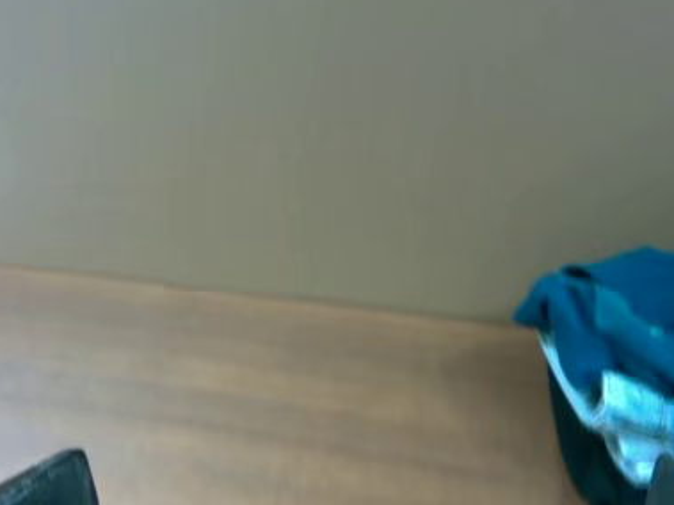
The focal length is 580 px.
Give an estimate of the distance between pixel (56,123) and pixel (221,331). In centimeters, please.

Close to 28.9 centimeters.

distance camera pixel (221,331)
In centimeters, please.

It's about 60.1 centimeters away.

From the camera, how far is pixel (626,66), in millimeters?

Close to 471 millimeters.

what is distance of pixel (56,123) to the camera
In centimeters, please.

Pixel (56,123) sits about 64.7 centimeters away.

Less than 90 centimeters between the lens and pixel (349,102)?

yes

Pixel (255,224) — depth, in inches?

The depth is 25.0 inches.

